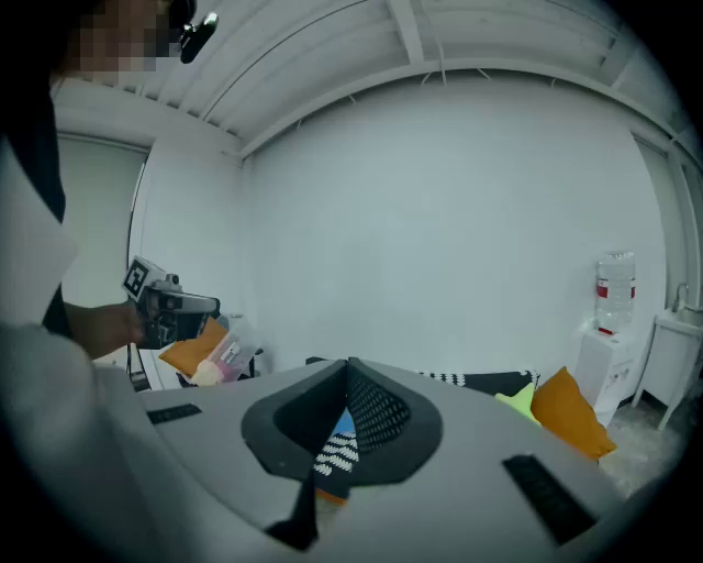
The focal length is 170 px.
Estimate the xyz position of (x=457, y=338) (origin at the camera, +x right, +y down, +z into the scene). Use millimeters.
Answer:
(607, 342, 829)

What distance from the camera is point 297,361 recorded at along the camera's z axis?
130.5cm

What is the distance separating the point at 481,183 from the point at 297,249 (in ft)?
4.447

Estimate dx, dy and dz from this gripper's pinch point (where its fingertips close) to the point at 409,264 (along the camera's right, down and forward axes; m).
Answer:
(0.345, -0.136, 0.837)

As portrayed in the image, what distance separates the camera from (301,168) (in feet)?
4.155

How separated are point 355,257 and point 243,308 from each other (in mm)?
1320

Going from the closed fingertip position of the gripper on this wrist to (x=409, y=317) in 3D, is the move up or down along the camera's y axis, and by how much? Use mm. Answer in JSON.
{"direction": "down", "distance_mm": 178}

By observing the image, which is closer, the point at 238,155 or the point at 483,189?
the point at 483,189

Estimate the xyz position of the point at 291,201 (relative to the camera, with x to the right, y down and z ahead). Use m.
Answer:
(-0.518, -0.662, 1.308)

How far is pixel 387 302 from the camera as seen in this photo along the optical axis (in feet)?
3.280

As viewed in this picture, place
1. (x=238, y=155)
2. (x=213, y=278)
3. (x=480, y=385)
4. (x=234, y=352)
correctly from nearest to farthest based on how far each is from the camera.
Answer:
(x=480, y=385) → (x=234, y=352) → (x=213, y=278) → (x=238, y=155)

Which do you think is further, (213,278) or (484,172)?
(213,278)

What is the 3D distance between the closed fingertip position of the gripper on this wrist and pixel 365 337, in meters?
1.014

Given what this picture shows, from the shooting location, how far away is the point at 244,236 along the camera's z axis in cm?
159.5

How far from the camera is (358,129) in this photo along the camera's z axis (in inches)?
40.97

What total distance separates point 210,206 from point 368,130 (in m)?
1.573

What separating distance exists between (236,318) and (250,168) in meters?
1.685

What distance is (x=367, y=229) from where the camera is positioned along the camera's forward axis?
104.5 centimetres

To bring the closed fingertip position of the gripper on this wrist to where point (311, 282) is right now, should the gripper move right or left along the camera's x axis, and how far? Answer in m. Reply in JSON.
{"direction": "left", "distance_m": 0.298}

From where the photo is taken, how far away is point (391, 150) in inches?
37.52

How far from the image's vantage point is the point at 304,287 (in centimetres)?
125.6

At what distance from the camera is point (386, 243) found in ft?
3.275

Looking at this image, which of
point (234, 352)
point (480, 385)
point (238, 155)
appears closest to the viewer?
point (480, 385)

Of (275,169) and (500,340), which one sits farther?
(275,169)

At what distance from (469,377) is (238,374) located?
152.0 cm

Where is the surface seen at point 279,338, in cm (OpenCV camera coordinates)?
(-65.5, 54.0, 138.6)

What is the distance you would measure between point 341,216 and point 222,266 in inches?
48.94
